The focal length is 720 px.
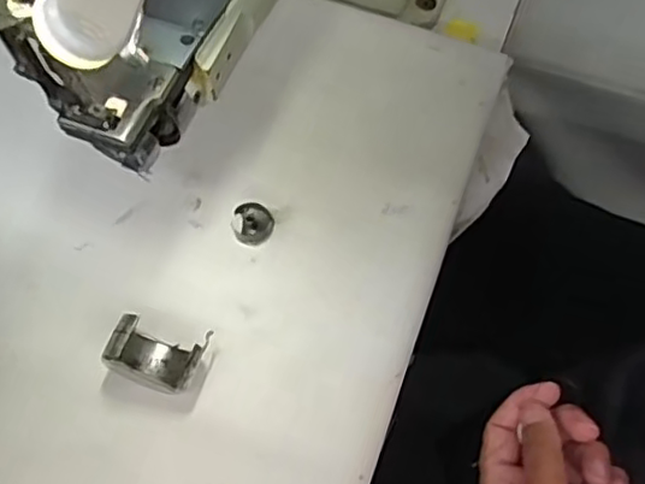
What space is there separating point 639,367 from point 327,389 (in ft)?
0.81

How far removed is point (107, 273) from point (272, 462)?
150 mm

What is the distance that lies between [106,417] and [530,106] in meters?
0.61

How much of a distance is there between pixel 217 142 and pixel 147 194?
0.06 m

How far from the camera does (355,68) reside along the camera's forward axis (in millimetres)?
488

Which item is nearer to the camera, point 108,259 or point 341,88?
point 108,259

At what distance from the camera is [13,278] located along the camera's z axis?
43.5 centimetres

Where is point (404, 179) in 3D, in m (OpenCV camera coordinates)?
(0.052, -0.039, 0.451)

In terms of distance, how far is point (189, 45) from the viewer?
1.091ft

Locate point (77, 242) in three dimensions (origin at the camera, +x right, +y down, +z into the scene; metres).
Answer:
(-0.147, 0.000, 0.441)

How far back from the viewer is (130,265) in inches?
17.06

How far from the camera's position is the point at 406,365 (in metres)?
0.40

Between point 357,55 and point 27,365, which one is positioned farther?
point 357,55

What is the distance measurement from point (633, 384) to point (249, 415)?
0.930 feet

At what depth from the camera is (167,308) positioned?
42.1 cm

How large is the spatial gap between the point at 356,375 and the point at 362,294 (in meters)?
0.05

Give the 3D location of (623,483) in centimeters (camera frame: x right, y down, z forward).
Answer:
(16.4, 13.1, 38.3)

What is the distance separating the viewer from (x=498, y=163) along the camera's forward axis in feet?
1.69

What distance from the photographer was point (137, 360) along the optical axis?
40.4 centimetres

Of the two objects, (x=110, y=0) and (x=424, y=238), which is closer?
(x=110, y=0)

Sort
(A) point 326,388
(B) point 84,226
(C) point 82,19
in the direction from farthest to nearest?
(B) point 84,226, (A) point 326,388, (C) point 82,19

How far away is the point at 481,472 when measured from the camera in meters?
0.41

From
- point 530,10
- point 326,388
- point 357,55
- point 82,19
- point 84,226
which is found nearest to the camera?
point 82,19
